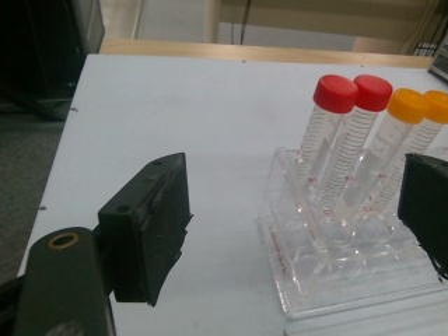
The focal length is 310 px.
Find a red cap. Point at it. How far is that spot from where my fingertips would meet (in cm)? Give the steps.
Where the fingertips would meet: pixel (290, 173), depth ≈ 11.2 cm
Red cap: pixel (336, 93), depth ≈ 14.4 cm
Forward = object depth - fingertip depth = 14.4 - 11.2 = 3.2 cm
Right of the fingertips ≈ 2.5 cm
Down from the fingertips ≈ -3.8 cm
Straight-line distance = √(forward² + right² + down²) = √(3.2² + 2.5² + (-3.8)²) = 5.6 cm
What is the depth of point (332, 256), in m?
0.145
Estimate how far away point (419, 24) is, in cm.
167.7
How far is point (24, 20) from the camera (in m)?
1.081
